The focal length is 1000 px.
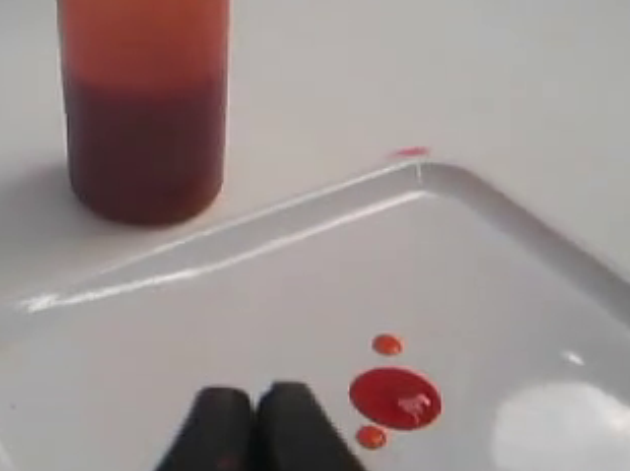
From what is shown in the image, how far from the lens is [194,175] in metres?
0.416

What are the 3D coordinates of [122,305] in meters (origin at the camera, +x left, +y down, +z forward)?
(0.074, 0.027, 0.380)

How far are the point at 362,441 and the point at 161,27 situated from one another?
166 mm

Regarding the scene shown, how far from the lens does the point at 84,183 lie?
0.423 m

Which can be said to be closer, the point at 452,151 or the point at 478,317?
the point at 478,317

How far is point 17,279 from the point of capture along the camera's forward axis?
38.9cm

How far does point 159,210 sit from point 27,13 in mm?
216

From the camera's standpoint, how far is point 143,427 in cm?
33.6

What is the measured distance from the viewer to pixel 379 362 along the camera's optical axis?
1.219 feet

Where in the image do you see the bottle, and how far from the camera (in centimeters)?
[143,15], 36.2 centimeters

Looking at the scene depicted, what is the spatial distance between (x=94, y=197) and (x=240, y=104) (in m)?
0.117

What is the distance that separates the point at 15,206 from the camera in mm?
426

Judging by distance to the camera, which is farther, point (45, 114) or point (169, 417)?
point (45, 114)

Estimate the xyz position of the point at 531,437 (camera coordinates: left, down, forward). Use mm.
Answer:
(-74, 69, 351)

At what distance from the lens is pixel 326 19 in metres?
0.596

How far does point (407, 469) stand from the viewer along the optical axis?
0.333m

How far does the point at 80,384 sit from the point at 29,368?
0.020m

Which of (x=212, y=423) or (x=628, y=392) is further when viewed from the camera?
(x=628, y=392)
